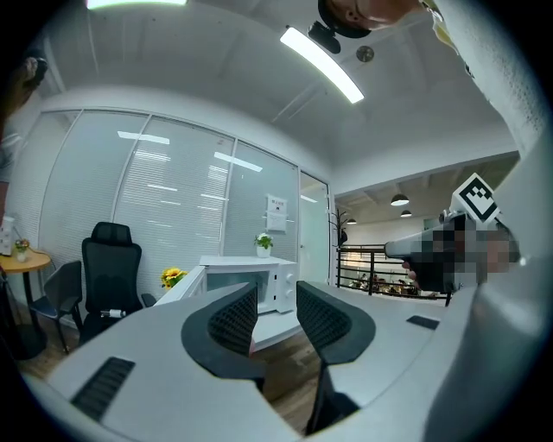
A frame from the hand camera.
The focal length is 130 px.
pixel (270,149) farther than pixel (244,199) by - 1.1 ft
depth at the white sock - No white sock in this image
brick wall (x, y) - Not in the image
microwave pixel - (262,290)
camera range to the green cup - Not in the image
